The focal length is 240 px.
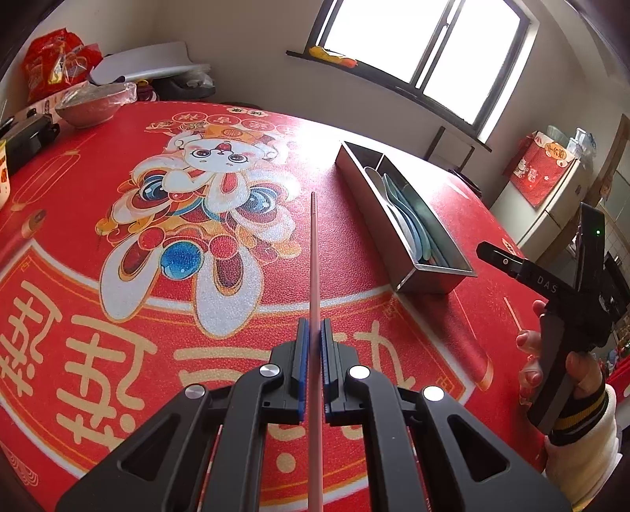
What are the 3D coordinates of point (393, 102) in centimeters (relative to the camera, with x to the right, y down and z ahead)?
(45.6, -90.8, 111.4)

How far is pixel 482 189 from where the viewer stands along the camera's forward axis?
1.605 meters

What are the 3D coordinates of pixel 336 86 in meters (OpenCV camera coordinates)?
(0.120, -0.922, 1.028)

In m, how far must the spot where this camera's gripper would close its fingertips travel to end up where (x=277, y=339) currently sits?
0.034

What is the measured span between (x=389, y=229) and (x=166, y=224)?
20.8 centimetres

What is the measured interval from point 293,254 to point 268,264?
2.7 centimetres

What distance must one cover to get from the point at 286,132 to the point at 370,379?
463 mm

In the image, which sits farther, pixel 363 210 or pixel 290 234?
pixel 363 210

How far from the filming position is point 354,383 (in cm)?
7.5

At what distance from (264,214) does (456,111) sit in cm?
183.0

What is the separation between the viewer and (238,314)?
0.504 feet

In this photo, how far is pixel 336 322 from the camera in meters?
0.173

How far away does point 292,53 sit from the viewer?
0.858 metres

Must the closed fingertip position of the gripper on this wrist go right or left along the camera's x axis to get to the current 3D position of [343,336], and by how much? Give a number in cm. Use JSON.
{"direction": "right", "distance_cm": 2.2}

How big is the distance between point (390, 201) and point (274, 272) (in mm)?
199

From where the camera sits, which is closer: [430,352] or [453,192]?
[430,352]

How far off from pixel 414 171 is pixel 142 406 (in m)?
0.624

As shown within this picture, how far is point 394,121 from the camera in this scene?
1.203 metres

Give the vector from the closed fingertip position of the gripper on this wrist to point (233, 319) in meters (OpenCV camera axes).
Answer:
(-0.052, 0.003, 0.019)

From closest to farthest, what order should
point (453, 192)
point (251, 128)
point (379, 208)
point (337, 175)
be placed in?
point (379, 208)
point (337, 175)
point (251, 128)
point (453, 192)

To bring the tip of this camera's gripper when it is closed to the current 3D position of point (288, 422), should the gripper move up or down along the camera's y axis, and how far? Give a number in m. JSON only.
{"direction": "down", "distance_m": 0.018}

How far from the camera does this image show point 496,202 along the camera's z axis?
60.44 inches

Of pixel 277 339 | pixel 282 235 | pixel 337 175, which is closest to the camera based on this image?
pixel 277 339

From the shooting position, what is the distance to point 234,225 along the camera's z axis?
20.9cm

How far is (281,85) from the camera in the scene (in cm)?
99.0

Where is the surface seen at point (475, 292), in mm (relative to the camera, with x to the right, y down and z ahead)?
(210, 40, 262)

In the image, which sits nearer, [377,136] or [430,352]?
[430,352]
